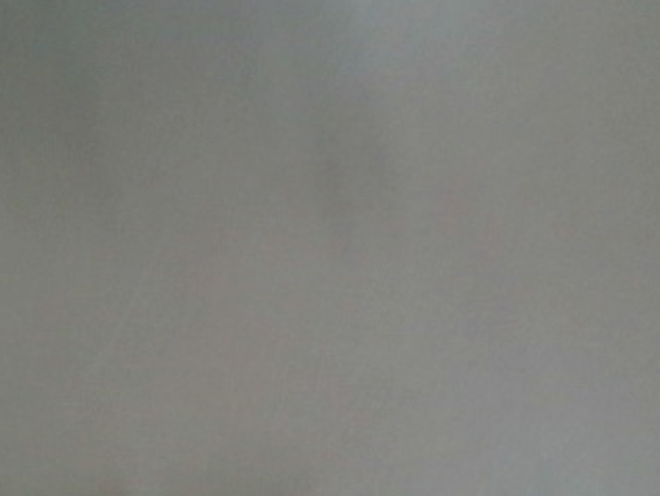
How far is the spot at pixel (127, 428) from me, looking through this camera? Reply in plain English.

It's roughly 365 millimetres from the lens.

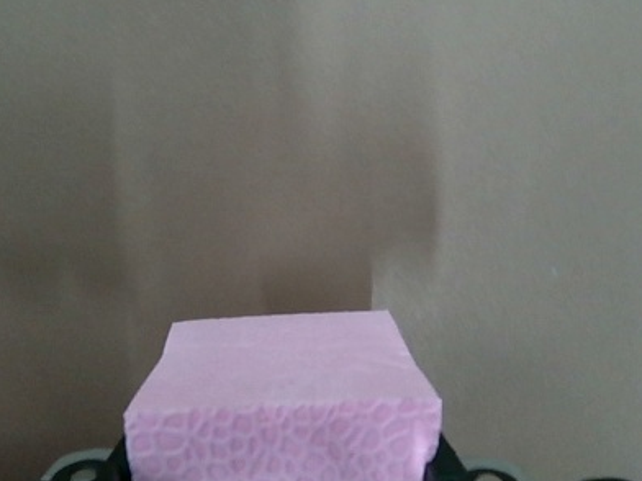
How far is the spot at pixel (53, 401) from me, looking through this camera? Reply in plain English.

It's roughly 200 millimetres from the lens.

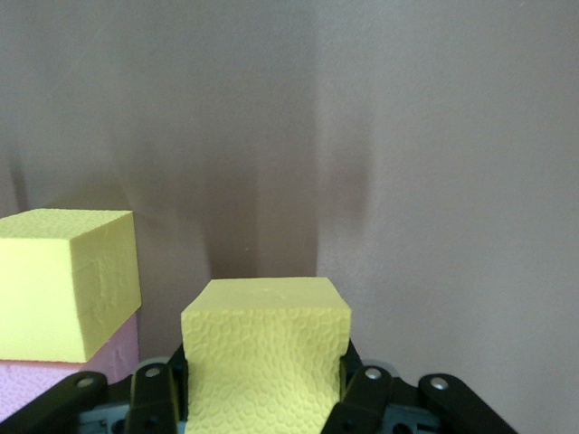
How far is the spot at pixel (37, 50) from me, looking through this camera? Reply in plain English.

It's roughly 191 millimetres from the lens.

